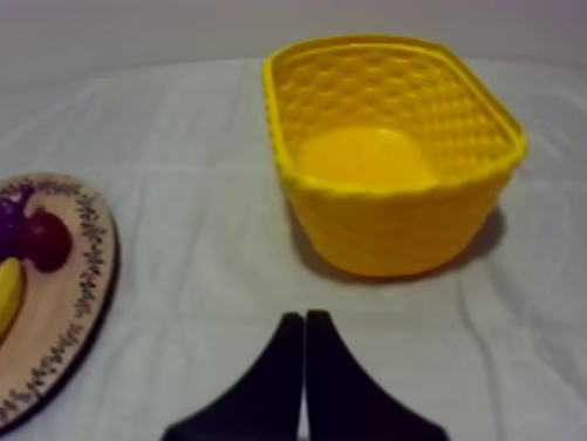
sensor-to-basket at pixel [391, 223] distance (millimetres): 286
